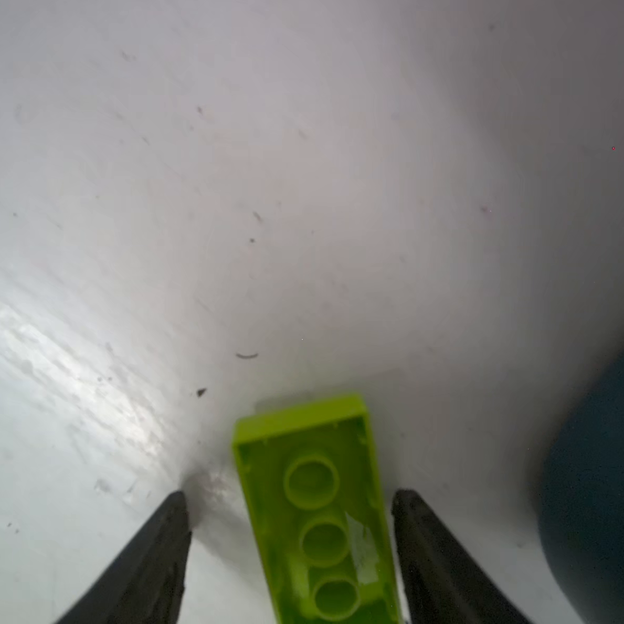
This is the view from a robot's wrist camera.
> From the tips of the fingers, how far is it to the green brick seen at (315, 512) (inches)? Tell me briefly.
My estimate: 0.4 inches.
